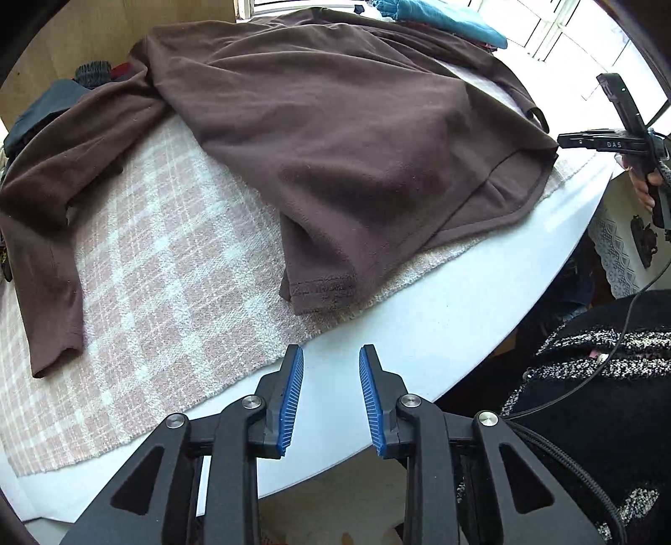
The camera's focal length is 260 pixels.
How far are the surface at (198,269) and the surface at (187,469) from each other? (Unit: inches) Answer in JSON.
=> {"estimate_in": 5.9}
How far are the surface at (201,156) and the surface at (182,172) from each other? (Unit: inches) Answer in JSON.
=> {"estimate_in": 1.0}
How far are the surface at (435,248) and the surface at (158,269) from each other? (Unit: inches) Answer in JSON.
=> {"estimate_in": 8.9}
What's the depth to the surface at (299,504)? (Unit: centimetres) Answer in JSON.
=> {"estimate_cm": 58.9}
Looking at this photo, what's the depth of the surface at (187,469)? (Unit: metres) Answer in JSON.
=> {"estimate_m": 0.053}
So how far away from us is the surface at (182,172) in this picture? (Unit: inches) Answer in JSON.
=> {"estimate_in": 7.8}
